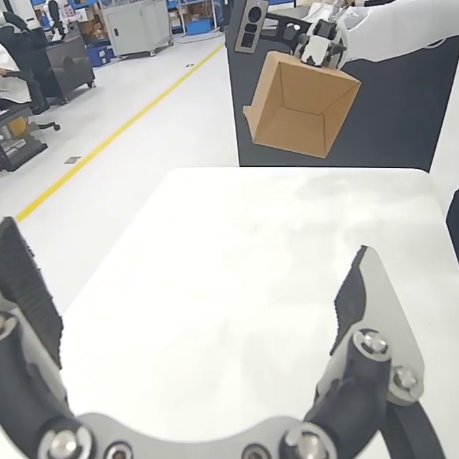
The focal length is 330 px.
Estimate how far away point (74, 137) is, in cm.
315.0
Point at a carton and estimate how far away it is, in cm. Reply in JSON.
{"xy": [300, 102], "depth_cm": 32.0}
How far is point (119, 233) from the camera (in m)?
1.824
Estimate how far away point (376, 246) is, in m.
0.536
